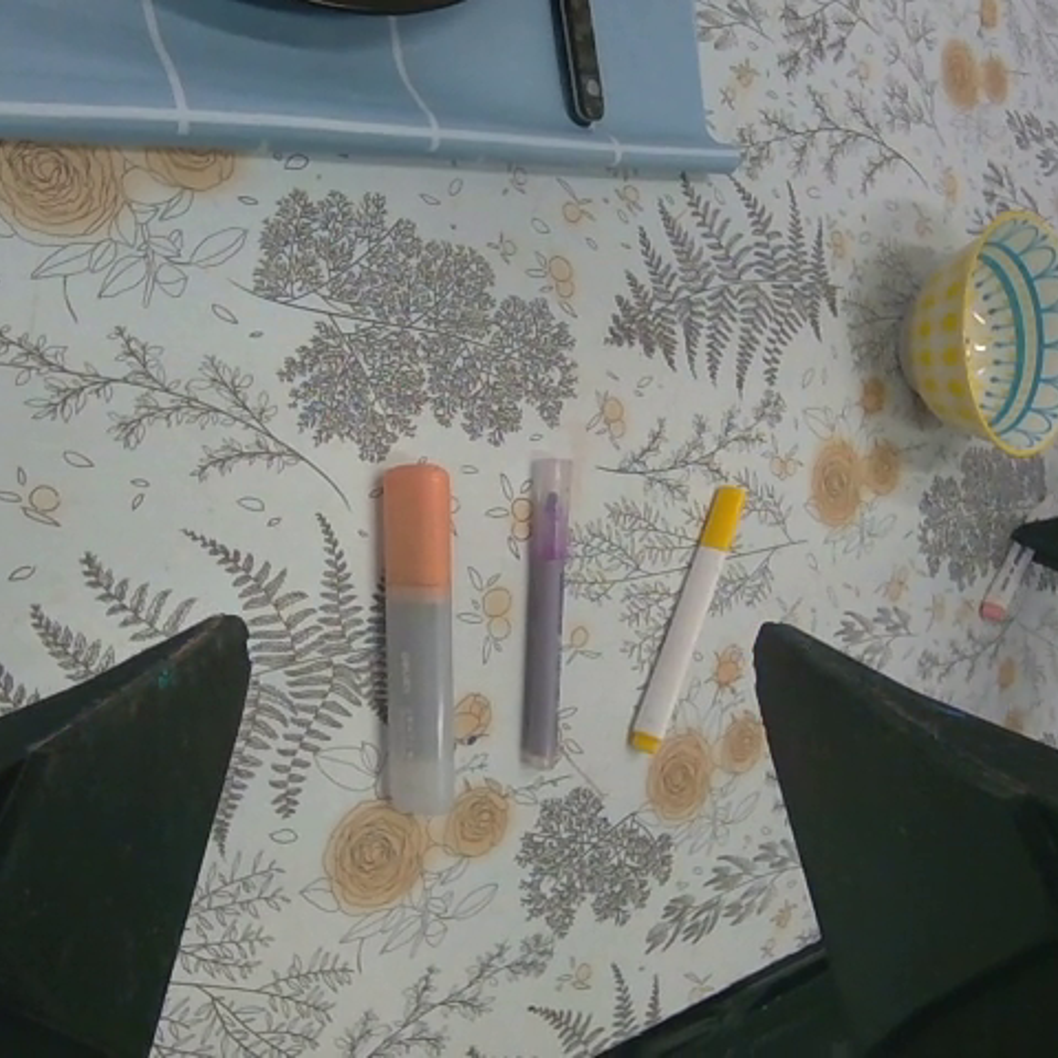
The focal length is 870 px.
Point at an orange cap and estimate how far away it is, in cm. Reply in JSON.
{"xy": [415, 490], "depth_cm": 28.7}
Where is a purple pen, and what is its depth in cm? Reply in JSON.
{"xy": [552, 474], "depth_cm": 33.0}
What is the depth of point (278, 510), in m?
0.278
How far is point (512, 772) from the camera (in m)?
0.332
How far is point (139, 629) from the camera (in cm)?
25.6
